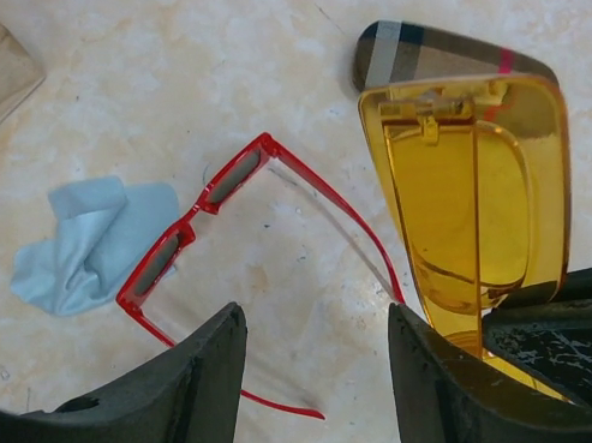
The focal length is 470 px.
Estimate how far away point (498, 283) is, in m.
0.120
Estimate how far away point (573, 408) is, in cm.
7.0
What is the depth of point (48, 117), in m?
0.333
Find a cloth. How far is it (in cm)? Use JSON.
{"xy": [66, 274], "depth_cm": 29.3}
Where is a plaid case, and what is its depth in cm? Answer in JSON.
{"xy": [395, 51], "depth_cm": 33.4}
